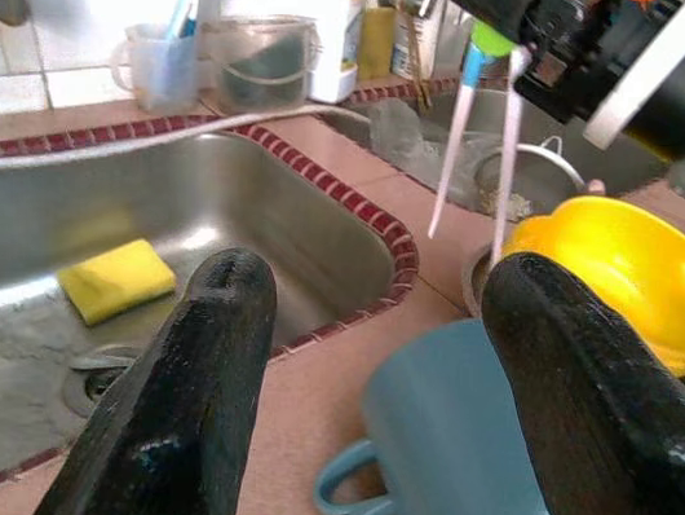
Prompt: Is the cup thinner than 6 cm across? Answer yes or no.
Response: No.

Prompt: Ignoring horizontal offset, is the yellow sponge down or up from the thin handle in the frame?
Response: Down.

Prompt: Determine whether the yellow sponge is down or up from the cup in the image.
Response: Down.

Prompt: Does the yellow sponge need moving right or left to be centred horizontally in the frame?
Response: Right.

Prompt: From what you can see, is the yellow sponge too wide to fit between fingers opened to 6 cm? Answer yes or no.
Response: Yes.

